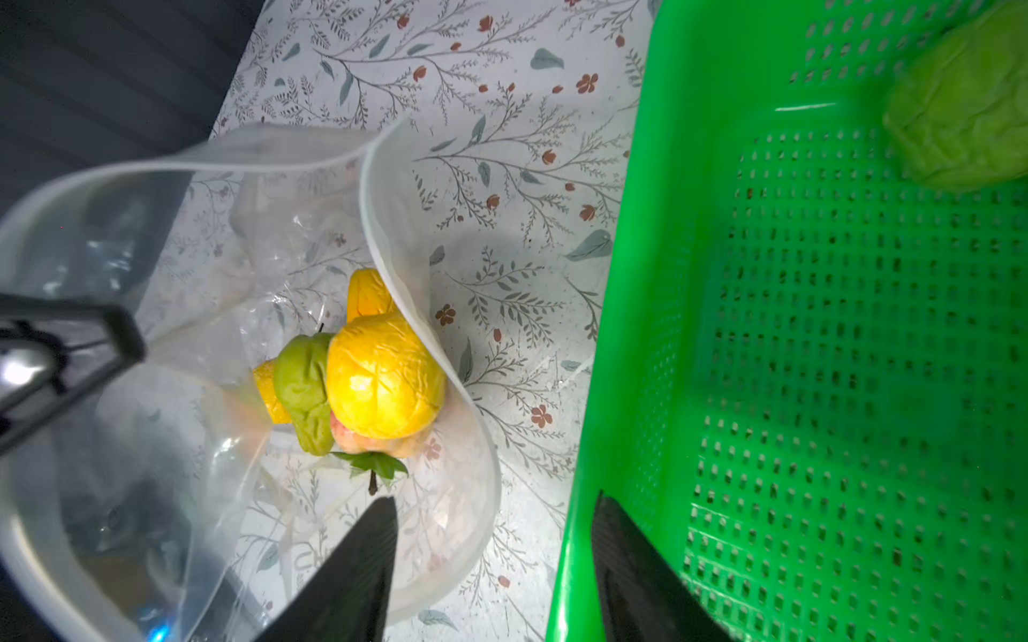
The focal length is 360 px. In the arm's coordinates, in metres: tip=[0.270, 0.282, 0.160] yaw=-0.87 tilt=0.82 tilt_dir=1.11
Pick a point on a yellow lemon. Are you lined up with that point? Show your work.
Yellow lemon: at (385, 383)
Where the gripper would land if it went straight down: (585, 459)
Offset right in the image ~ -0.069 m
Offset up in the image ~ 0.039 m
Image right, in the arm's axes = (cos(yaw), sin(yaw)) = (cos(-0.87), sin(-0.87)) = (0.645, -0.764)
Image up, in the arm's axes = (-sin(yaw), cos(yaw)) = (0.764, 0.645)
Move = offset right * image right + offset up * image up = -0.069 * (0.645, -0.764) + 0.039 * (0.764, 0.645) = (-0.015, 0.078) m
Target = tip + move = (0.270, 0.282) + (-0.015, 0.078) = (0.255, 0.360) m
Length of the move = sqrt((-0.015)**2 + 0.078**2) = 0.079 m
Lined up (within 0.02 m)? 0.079 >= 0.02, so no
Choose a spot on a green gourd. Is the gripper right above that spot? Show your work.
Green gourd: at (303, 383)
Where the gripper would land if it went straight down: (585, 459)
Offset right in the image ~ -0.165 m
Offset up in the image ~ 0.046 m
Image right, in the arm's axes = (cos(yaw), sin(yaw)) = (cos(-0.87), sin(-0.87)) = (0.645, -0.764)
Image up, in the arm's axes = (-sin(yaw), cos(yaw)) = (0.764, 0.645)
Move = offset right * image right + offset up * image up = -0.165 * (0.645, -0.764) + 0.046 * (0.764, 0.645) = (-0.071, 0.156) m
Target = tip + move = (0.270, 0.282) + (-0.071, 0.156) = (0.199, 0.438) m
Length of the move = sqrt((-0.071)**2 + 0.156**2) = 0.171 m
Lined up (within 0.02 m)? 0.171 >= 0.02, so no
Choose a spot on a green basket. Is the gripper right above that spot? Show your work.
Green basket: at (640, 312)
Where the gripper would land if it went straight down: (585, 459)
Offset right in the image ~ 0.042 m
Offset up in the image ~ 0.061 m
Image right, in the arm's axes = (cos(yaw), sin(yaw)) = (cos(-0.87), sin(-0.87)) = (0.645, -0.764)
Image up, in the arm's axes = (-sin(yaw), cos(yaw)) = (0.764, 0.645)
Move = offset right * image right + offset up * image up = 0.042 * (0.645, -0.764) + 0.061 * (0.764, 0.645) = (0.074, 0.007) m
Target = tip + move = (0.270, 0.282) + (0.074, 0.007) = (0.344, 0.289) m
Length of the move = sqrt(0.074**2 + 0.007**2) = 0.074 m
Lined up (within 0.02 m)? 0.074 >= 0.02, so no
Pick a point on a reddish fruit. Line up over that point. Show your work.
Reddish fruit: at (361, 440)
Where the gripper would land if it went straight down: (585, 459)
Offset right in the image ~ -0.101 m
Offset up in the image ~ 0.014 m
Image right, in the arm's axes = (cos(yaw), sin(yaw)) = (cos(-0.87), sin(-0.87)) = (0.645, -0.764)
Image up, in the arm's axes = (-sin(yaw), cos(yaw)) = (0.764, 0.645)
Move = offset right * image right + offset up * image up = -0.101 * (0.645, -0.764) + 0.014 * (0.764, 0.645) = (-0.054, 0.086) m
Target = tip + move = (0.270, 0.282) + (-0.054, 0.086) = (0.216, 0.368) m
Length of the move = sqrt((-0.054)**2 + 0.086**2) = 0.102 m
Already lined up (within 0.02 m)? 0.102 >= 0.02, so no
